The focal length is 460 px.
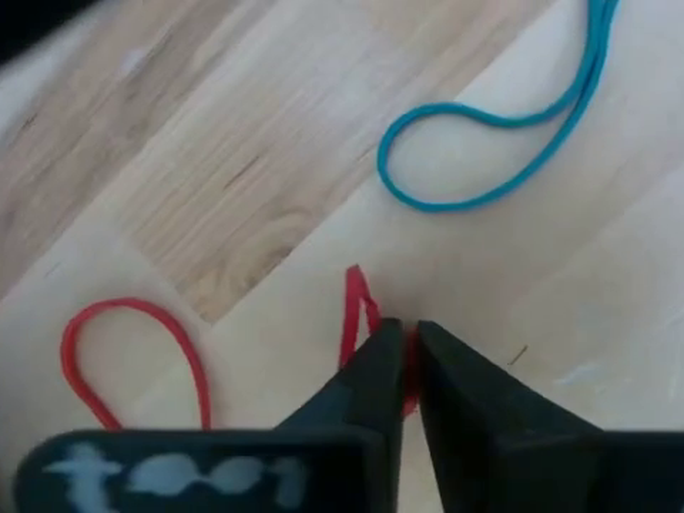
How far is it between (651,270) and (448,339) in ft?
0.146

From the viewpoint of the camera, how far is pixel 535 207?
9.3 centimetres

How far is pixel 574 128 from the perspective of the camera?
0.295 feet

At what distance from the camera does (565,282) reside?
0.306 ft

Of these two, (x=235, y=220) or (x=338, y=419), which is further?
(x=235, y=220)

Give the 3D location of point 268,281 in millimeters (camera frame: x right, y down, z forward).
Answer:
(-16, 6, 104)

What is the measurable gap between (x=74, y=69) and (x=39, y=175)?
0.085 feet

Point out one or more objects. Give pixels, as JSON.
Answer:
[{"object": "red band", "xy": [361, 307]}]

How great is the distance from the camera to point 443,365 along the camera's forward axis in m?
0.080

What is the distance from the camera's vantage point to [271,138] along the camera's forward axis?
101 millimetres

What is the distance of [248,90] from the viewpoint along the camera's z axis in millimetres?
101

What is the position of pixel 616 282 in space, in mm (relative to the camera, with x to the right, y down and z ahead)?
(57, 5, 91)

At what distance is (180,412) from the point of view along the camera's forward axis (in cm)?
11.2

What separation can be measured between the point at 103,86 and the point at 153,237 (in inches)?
1.38

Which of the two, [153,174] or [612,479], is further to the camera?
[153,174]

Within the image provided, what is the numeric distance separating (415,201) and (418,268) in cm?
1.4

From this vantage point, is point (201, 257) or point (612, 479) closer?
point (612, 479)

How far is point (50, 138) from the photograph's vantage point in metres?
0.110
